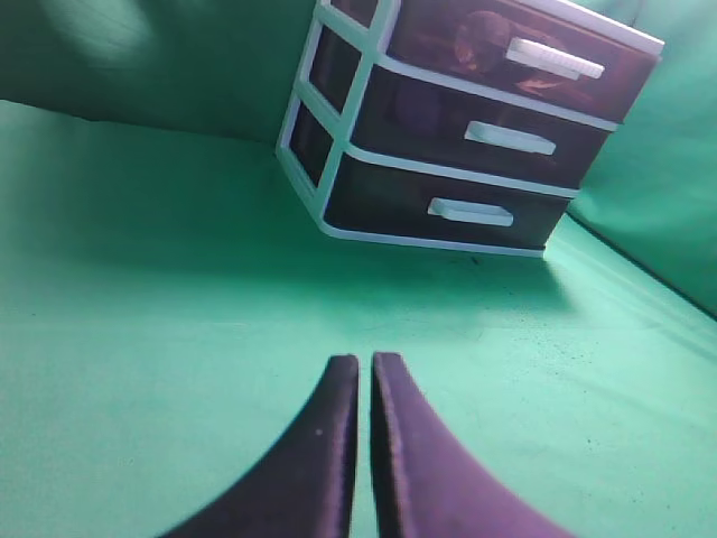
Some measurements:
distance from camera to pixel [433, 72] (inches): 21.4
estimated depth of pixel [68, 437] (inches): 11.9
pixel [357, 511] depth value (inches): 12.8
